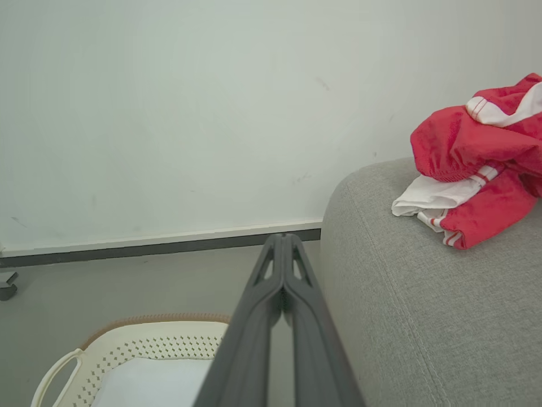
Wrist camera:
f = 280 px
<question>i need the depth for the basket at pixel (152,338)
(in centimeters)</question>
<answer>49.4 cm</answer>
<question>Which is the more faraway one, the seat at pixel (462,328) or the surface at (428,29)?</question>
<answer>the surface at (428,29)</answer>
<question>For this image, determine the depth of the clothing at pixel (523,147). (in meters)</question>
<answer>0.221 m</answer>
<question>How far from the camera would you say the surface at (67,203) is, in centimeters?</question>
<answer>79.2 cm</answer>
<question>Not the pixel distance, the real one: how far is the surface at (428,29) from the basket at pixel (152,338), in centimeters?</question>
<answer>81.1 cm</answer>
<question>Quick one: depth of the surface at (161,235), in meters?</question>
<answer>0.840 m</answer>
